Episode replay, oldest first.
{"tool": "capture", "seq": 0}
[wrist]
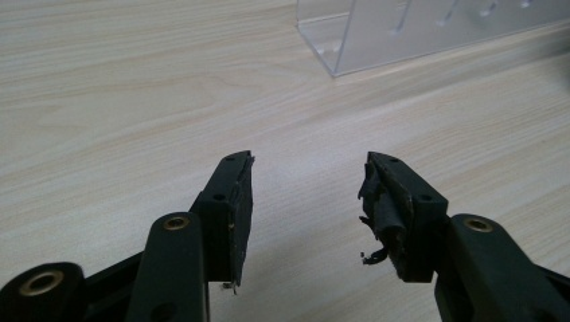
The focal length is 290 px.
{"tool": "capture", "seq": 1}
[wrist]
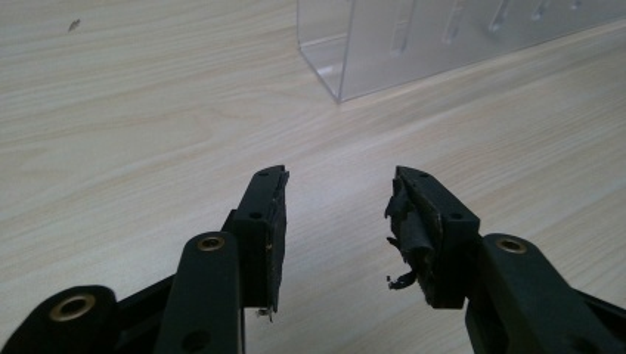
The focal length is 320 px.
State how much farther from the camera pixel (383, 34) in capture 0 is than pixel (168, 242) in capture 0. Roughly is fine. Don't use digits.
twelve centimetres
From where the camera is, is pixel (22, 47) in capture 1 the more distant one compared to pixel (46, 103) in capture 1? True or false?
true
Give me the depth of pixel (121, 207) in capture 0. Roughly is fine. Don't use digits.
fourteen centimetres
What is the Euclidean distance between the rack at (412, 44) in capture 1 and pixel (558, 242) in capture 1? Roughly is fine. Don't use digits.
thirteen centimetres
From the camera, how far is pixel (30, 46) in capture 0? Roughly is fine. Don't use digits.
twenty centimetres
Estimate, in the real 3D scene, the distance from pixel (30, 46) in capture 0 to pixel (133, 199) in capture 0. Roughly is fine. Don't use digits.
fifteen centimetres
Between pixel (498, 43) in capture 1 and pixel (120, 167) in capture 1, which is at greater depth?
pixel (498, 43) in capture 1
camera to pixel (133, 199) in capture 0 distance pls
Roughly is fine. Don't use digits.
fourteen centimetres
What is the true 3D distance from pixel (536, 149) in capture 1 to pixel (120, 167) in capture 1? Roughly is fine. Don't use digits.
twenty-four centimetres
